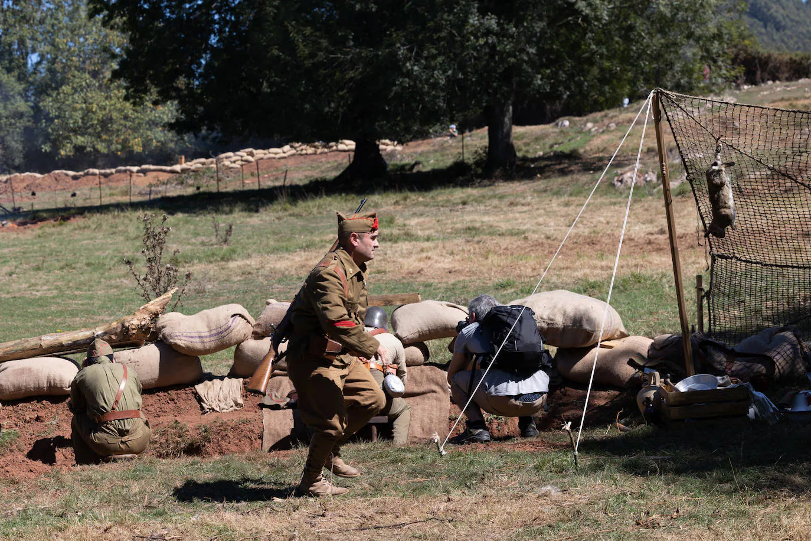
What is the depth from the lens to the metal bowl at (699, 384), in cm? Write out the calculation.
Edges: (674, 385), (718, 382)
True size across the line of sight ≈ 33.0 cm
Apparent size = √((718 − 674)² + (385 − 382)²) = 44 px
Focal length ≈ 1560 px
Depth = focal length × true size ÷ apparent size = 1560 × 33.0 ÷ 44 = 1170.0 cm
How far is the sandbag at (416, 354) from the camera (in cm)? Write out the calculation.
Edges: (405, 353), (429, 353)
True size across the line of sight ≈ 24.0 cm
Apparent size = 429 − 405 = 24 px
Depth = focal length × true size ÷ apparent size = 1560 × 24.0 ÷ 24 = 1560.0 cm
